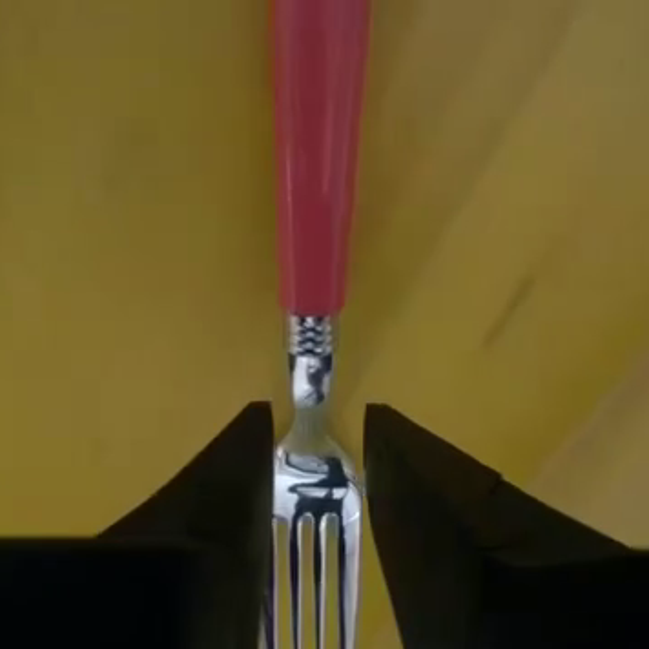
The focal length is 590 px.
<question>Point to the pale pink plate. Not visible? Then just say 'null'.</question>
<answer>null</answer>
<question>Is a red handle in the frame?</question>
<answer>yep</answer>
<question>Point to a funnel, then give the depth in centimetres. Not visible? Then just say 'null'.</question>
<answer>null</answer>
